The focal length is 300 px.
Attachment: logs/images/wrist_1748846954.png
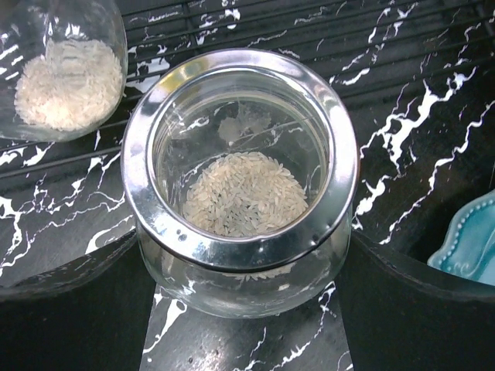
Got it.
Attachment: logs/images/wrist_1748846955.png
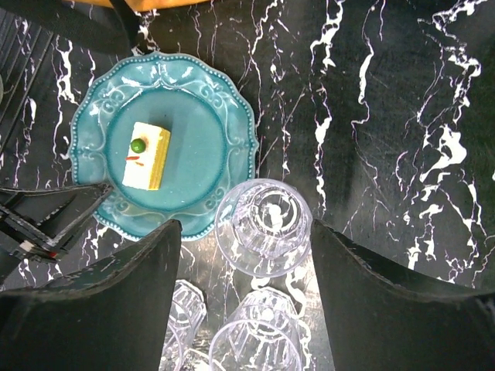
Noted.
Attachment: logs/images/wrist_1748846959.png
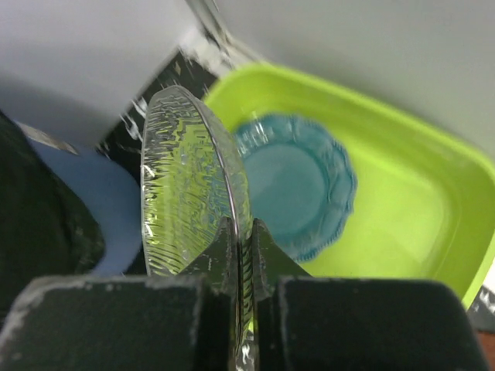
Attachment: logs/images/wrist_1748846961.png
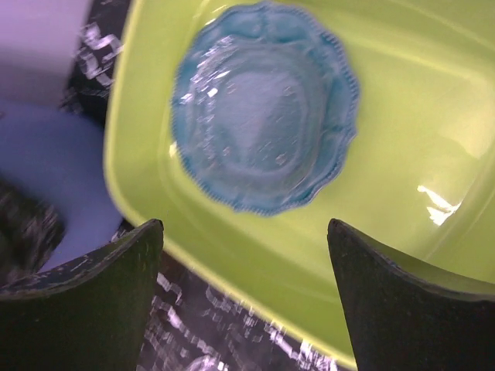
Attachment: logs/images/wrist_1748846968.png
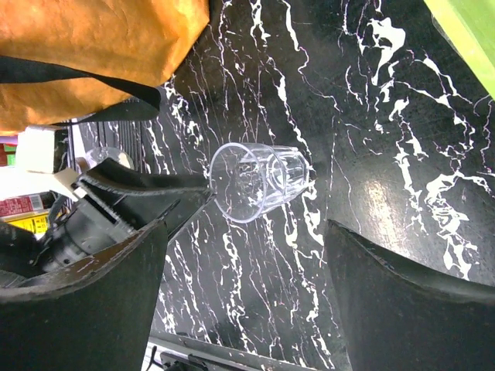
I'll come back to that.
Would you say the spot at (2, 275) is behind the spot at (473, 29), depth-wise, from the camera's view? yep
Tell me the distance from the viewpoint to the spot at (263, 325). Estimated at 459 mm.
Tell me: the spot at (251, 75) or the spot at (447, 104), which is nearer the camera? That would be the spot at (447, 104).
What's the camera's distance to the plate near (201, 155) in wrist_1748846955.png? Roughly 339 mm from the viewpoint.
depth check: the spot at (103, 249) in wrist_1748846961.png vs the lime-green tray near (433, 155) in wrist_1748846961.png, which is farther The lime-green tray near (433, 155) in wrist_1748846961.png is the farther one.
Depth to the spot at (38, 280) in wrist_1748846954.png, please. Approximately 77 mm.
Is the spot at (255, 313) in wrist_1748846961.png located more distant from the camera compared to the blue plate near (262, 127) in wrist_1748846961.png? yep
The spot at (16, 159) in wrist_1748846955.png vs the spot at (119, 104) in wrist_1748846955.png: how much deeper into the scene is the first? 72 mm more distance.
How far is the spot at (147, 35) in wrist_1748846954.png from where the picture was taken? It's about 230 mm away.
